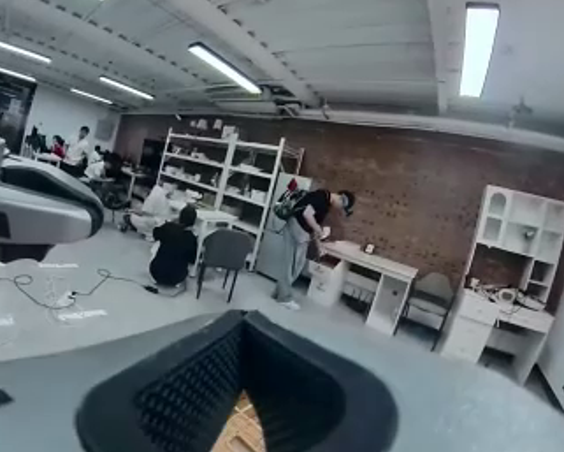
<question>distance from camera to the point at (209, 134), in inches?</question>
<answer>182.9</answer>
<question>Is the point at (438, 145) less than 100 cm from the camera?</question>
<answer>no</answer>
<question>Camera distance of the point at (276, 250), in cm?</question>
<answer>364.6</answer>
